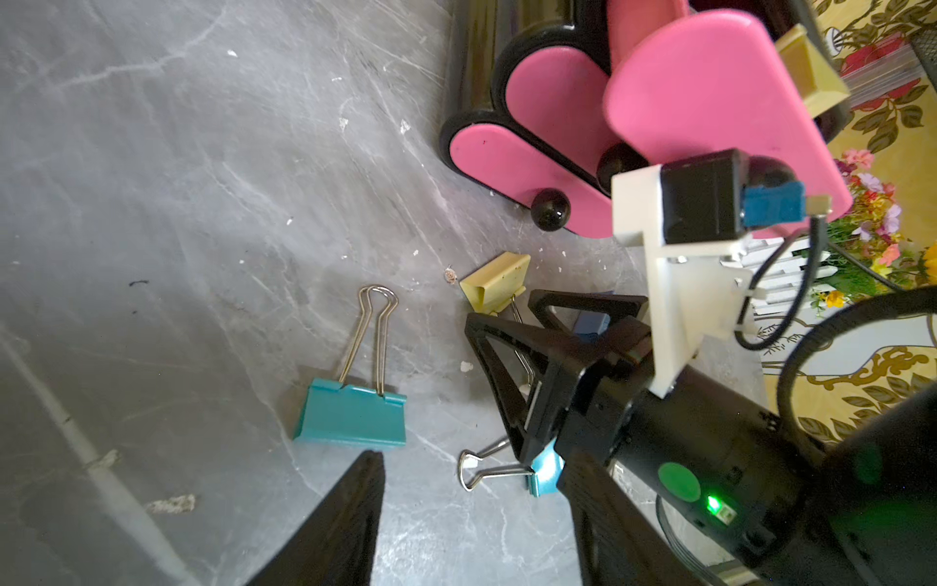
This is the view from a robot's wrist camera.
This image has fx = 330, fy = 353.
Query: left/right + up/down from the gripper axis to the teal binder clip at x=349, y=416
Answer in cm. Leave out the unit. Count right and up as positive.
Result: -5.9, -3.9
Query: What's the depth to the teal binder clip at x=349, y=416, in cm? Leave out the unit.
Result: 16.1
